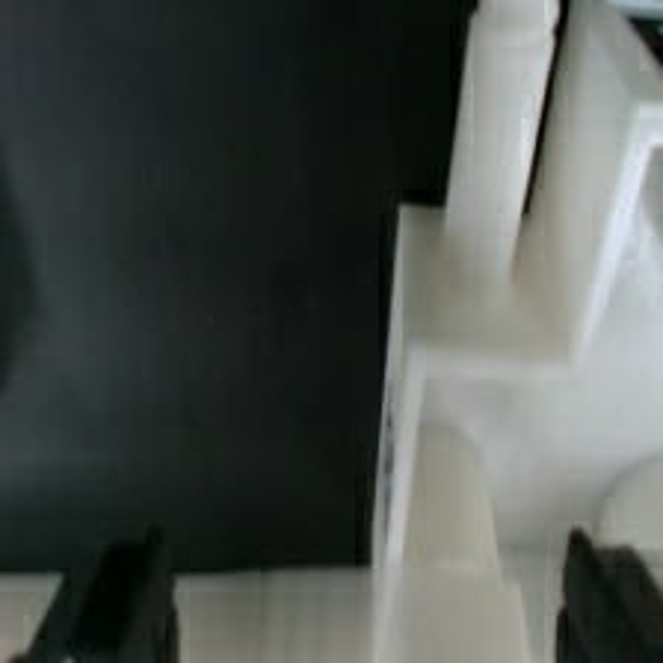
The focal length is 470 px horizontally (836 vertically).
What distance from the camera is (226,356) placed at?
13.5cm

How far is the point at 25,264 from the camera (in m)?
0.126

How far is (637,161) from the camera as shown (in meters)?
0.082

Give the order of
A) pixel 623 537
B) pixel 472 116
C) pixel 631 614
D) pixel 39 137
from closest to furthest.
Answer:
pixel 631 614
pixel 472 116
pixel 39 137
pixel 623 537

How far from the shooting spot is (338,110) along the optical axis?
107 millimetres

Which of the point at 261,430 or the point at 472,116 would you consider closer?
the point at 472,116

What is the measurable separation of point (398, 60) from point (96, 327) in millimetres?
93

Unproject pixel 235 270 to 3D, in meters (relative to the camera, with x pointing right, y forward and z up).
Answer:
(-0.027, 0.124, 0.008)

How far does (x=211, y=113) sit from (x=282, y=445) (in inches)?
2.49

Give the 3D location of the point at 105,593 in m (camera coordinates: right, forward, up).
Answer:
(-0.035, 0.072, -0.023)

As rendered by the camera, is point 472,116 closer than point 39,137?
Yes

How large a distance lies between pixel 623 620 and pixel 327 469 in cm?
9.2

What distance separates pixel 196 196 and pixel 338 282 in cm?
3.8

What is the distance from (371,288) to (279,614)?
79 mm

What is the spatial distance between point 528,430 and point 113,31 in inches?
4.93

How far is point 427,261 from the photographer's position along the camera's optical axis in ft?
0.348

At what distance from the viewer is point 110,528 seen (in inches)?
6.46

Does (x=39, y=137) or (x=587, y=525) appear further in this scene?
(x=587, y=525)

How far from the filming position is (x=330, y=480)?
0.152m

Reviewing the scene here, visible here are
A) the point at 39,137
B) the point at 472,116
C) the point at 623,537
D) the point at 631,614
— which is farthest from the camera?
the point at 623,537

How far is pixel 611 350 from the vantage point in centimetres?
12.9

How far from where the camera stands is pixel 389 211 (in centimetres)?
11.6

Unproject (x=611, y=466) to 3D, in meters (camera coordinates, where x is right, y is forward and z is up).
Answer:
(0.084, 0.144, -0.024)
